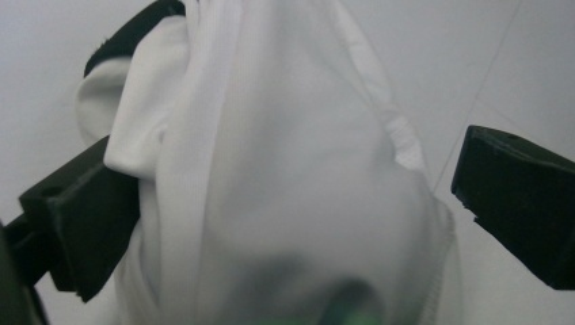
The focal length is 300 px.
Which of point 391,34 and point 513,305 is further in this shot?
point 391,34

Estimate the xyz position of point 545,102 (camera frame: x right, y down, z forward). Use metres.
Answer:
(0.170, -0.040, 0.192)

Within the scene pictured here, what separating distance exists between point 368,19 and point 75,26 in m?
0.16

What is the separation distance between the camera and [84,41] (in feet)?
0.47

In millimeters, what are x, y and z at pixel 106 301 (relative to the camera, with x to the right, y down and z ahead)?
(-65, 50, 105)

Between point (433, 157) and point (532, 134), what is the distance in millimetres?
76

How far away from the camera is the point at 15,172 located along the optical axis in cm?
12.1

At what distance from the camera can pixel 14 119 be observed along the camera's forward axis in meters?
0.13

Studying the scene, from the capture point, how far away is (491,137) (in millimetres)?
78

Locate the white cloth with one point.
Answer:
[285,176]

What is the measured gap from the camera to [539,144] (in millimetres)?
179

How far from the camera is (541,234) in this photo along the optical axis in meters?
0.07

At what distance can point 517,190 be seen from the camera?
70mm

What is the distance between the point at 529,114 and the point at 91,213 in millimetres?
235

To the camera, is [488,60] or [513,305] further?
[488,60]

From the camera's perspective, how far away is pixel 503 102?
0.18 meters

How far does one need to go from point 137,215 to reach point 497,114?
20.2 cm

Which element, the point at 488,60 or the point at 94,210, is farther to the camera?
the point at 488,60
